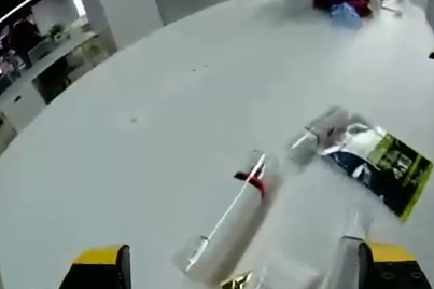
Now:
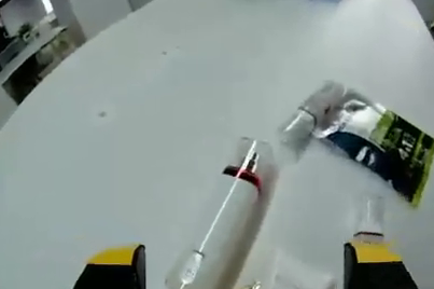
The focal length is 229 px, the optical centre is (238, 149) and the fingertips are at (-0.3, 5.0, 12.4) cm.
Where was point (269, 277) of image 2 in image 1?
[262, 268]
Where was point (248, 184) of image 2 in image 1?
[254, 189]
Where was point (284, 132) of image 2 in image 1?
[291, 148]
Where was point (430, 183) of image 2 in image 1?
[420, 201]
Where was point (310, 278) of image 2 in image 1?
[297, 271]
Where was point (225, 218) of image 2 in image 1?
[232, 214]
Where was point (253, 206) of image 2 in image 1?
[256, 208]
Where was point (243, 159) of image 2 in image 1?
[253, 167]
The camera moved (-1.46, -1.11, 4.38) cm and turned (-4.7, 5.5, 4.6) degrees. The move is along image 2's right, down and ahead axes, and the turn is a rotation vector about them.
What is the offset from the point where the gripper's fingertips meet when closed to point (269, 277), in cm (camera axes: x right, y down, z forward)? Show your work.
Match in image 1: (262, 268)
Lens distortion: too large to triangulate
Depth by eye ≈ 17.9 cm
Right of the camera ≈ 2.8 cm
Down from the camera ≈ 11.3 cm
Offset = (right, down, depth) - fingertips = (2.8, 11.3, 17.9) - (-0.3, 5.0, 12.4) = (3.1, 6.3, 5.5) cm
Between the fingers? no
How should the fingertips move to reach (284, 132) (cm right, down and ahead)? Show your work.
Match in image 1: (291, 148)
Lens distortion: small
With the camera's turn undone = (291, 148) rotated by (4.7, -5.5, -4.6) degrees = (267, 126)
Shift in x = 267 - 284 = -17 px
Pixels from centre = 267 - 238 = 29 px
Depth = (focal length × move right - pixels from centre × move ahead) / shift = (229 × (-1.46) - 29 × 4.38) / (-17) = (-334.34 - 127.02) / (-17) = -461.36 / (-17) = 27.1 cm
Right of the camera ≈ 5.6 cm
Down from the camera ≈ -2.1 cm
Offset = (right, down, depth) - fingertips = (5.6, -2.1, 27.1) - (-0.3, 5.0, 12.4) = (5.9, -7.1, 14.7) cm
Between the fingers? no
